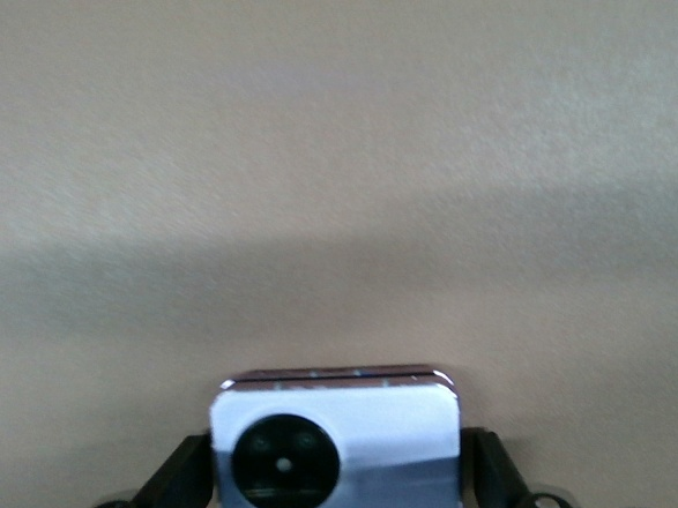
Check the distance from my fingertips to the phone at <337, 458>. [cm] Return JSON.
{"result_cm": 4.1}
